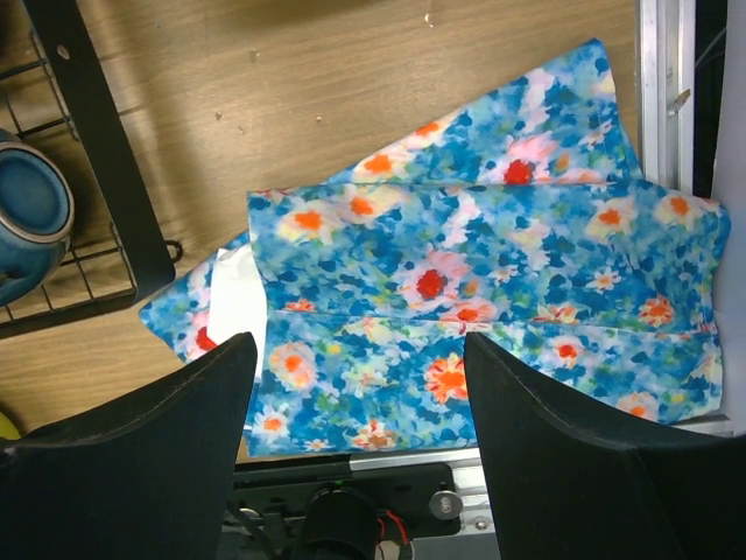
How long is a straight line from the fingertips to the flowery blue cloth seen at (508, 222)? (Unit: centimetres)
19.3
How long is a straight line from the fingertips to the dish rack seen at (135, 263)? (Unit: centimetres)
20.0
How long is a straight line from the fingertips to the blue bowl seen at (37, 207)? (Unit: centimetres)
24.0
